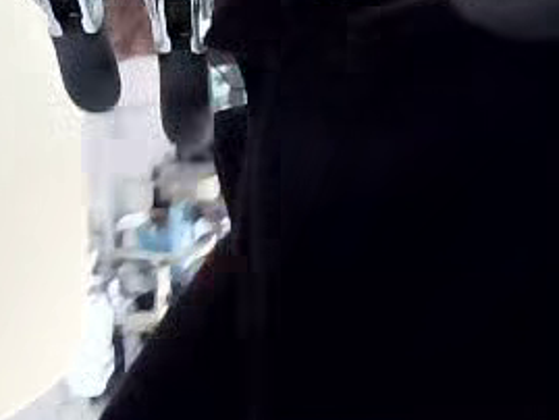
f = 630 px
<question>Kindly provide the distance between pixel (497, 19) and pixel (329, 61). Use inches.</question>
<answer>~0.9 inches</answer>
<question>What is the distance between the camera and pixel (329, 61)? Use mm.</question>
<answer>I'd say 88 millimetres.</answer>
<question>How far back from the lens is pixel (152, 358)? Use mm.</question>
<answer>I'd say 94 millimetres.</answer>
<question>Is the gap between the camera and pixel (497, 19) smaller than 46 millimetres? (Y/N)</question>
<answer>N</answer>
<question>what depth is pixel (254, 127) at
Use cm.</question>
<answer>Pixel (254, 127) sits about 8.9 centimetres away.</answer>
